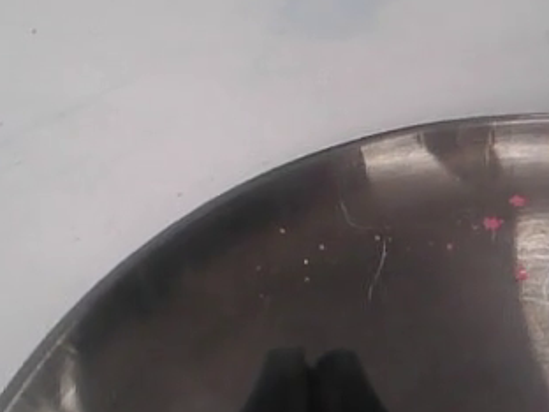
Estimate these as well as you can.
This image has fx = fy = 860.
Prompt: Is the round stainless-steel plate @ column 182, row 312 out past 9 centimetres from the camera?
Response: Yes.

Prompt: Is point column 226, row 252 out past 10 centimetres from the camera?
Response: Yes.

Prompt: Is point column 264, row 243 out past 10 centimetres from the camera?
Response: Yes.

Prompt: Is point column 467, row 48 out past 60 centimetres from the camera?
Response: No.

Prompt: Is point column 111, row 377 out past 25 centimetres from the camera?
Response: No.

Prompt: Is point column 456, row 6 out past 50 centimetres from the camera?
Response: No.

